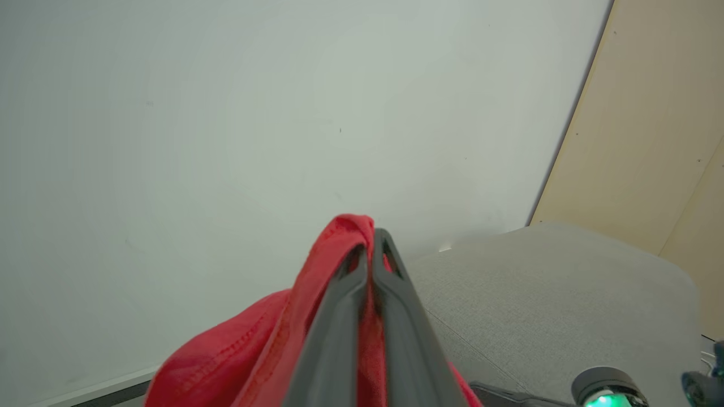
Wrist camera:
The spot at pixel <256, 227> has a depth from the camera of 602 millimeters.
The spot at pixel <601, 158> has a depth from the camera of 1126 millimeters.
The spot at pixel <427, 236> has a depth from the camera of 1018 millimeters.
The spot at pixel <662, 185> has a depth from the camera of 966 millimeters.
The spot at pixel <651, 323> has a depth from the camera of 521 millimeters.
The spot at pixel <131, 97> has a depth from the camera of 402 millimeters.
